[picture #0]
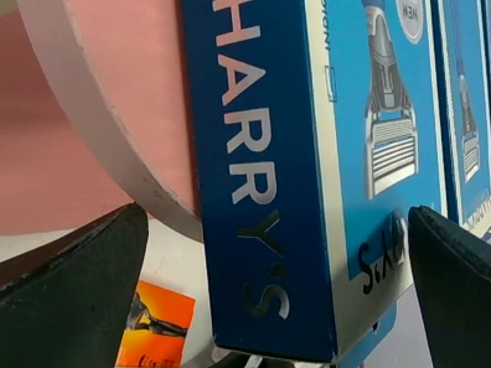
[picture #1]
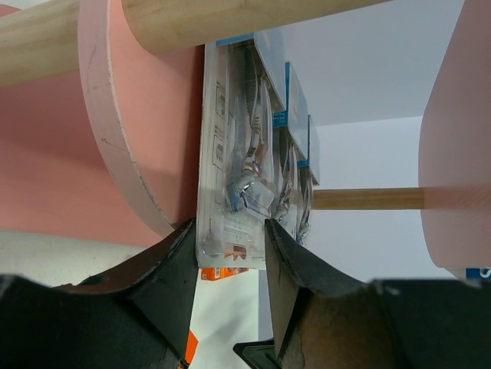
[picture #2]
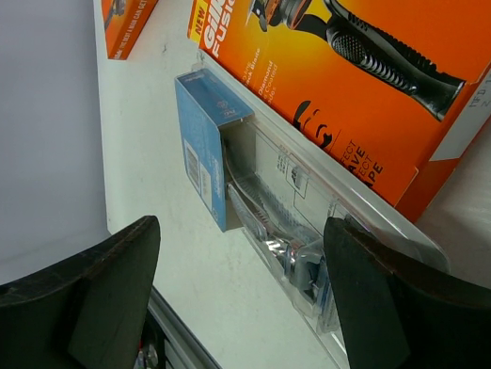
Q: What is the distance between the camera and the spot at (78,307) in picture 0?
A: Around 4.3 inches.
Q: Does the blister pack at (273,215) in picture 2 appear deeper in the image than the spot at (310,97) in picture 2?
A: Yes.
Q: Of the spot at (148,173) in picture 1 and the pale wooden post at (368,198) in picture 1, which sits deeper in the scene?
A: The pale wooden post at (368,198) in picture 1.
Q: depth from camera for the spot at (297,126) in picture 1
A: Around 11.5 inches.
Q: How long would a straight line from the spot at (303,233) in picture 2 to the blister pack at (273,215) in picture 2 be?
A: Around 0.9 inches.
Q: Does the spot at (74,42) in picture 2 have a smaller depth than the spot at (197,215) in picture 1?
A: No.
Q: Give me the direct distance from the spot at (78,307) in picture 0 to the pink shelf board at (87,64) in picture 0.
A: Around 2.0 inches.
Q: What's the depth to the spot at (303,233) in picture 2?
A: Around 6.8 inches.
